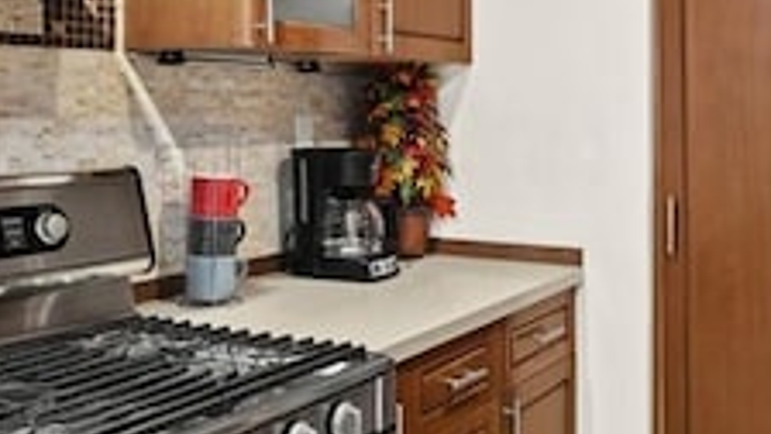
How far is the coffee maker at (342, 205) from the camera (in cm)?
276.0
